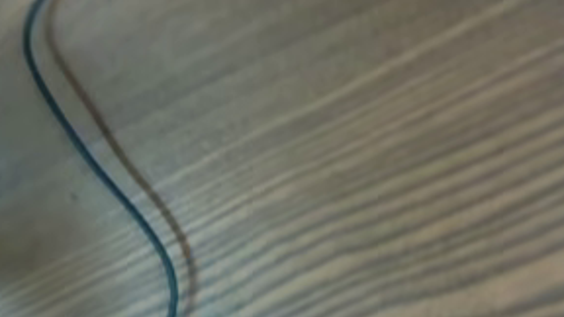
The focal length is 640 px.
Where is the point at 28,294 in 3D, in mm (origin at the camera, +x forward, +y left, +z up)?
(348, 143, -77)

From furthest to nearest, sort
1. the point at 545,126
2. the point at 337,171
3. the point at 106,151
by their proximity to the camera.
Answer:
the point at 106,151
the point at 337,171
the point at 545,126

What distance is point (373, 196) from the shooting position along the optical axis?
0.296 m

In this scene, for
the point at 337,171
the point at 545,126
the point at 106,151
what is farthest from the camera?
the point at 106,151

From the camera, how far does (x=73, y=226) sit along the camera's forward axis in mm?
340

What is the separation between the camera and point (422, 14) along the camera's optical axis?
289 mm

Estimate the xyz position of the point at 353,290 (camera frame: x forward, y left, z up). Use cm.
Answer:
(29.9, -3.3, -6.2)

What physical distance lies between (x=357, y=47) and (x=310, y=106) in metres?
0.035

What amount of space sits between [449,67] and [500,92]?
2.4 centimetres

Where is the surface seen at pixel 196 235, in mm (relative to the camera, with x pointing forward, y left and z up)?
(320, 43, -39)

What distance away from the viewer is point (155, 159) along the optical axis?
0.325 meters

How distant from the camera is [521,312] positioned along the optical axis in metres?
0.279

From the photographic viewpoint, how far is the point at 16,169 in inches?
13.75

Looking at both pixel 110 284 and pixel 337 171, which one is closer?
pixel 337 171

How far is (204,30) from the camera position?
0.318m

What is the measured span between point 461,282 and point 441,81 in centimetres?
9.0

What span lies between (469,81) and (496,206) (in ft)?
0.184

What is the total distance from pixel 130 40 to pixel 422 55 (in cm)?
14.8

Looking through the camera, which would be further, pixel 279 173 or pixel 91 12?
pixel 91 12

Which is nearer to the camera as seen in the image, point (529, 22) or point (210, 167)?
point (529, 22)

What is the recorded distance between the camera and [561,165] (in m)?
0.275

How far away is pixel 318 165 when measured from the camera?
303 mm
